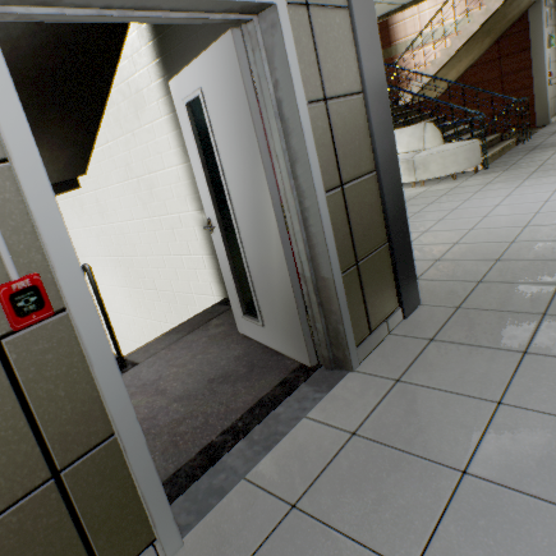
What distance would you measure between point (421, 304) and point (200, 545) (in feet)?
7.73

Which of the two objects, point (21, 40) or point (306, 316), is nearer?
point (306, 316)

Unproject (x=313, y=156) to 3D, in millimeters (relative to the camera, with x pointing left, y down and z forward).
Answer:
(-183, -668, 2270)

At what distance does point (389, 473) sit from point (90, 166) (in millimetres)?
5219

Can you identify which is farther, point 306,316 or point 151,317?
point 151,317

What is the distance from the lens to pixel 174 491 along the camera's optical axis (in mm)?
1959

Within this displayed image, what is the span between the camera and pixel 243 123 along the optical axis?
2.36 m

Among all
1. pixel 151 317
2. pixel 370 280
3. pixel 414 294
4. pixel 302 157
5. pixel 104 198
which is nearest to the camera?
pixel 302 157

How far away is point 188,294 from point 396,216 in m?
2.84

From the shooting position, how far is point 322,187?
2342 mm

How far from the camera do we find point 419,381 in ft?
7.95

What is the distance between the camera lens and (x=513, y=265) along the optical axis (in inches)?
145

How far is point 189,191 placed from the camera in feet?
13.8

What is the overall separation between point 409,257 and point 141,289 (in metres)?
3.90

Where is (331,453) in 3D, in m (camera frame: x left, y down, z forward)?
(-0.24, 0.83, 2.02)

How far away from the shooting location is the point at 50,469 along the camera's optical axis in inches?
50.3

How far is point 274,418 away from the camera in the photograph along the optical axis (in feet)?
7.71

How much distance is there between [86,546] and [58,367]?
653 millimetres

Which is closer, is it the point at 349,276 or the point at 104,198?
the point at 349,276

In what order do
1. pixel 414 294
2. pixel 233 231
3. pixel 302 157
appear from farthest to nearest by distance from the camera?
pixel 414 294 → pixel 233 231 → pixel 302 157

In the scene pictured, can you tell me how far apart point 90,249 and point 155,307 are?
172cm

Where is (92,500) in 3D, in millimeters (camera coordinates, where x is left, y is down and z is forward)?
(660, 787, 1393)

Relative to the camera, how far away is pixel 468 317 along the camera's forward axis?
2997mm
